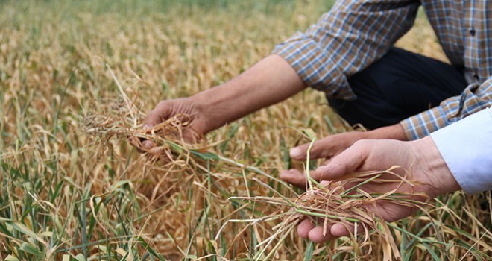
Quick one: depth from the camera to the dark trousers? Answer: 5.3 ft.
